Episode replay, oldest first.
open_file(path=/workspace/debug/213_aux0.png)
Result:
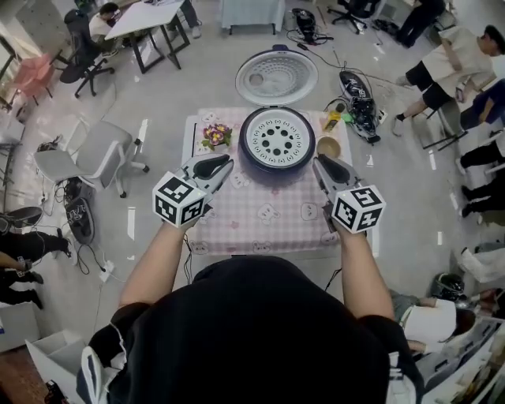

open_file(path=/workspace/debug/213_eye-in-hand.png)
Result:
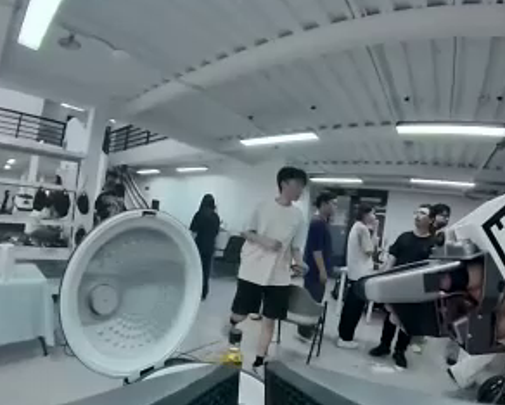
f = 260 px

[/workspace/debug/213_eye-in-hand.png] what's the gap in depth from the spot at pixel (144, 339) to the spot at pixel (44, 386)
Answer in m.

About 0.80m

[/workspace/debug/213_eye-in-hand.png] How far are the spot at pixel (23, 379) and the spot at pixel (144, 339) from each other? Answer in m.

About 1.84m

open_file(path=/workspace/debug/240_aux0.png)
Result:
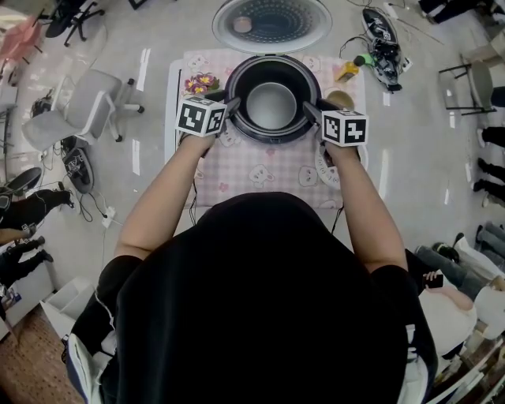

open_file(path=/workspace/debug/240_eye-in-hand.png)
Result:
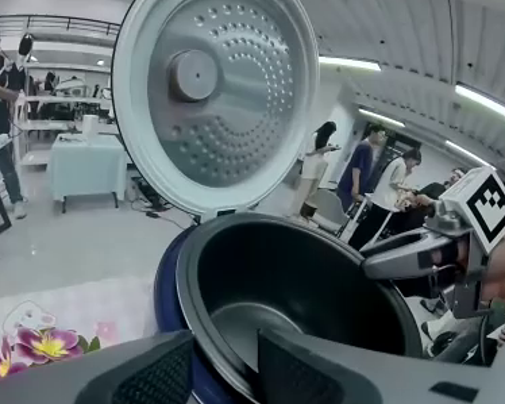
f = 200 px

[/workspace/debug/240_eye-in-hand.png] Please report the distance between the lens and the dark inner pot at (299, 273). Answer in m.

About 0.28m

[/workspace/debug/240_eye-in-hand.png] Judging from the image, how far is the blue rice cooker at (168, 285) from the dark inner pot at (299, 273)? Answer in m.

About 0.21m

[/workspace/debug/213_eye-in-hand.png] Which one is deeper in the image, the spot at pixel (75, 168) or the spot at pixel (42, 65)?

The spot at pixel (75, 168)

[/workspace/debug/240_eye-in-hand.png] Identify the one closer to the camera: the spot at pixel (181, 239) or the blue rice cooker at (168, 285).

The blue rice cooker at (168, 285)

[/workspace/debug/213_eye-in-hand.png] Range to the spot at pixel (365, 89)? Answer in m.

About 2.73m

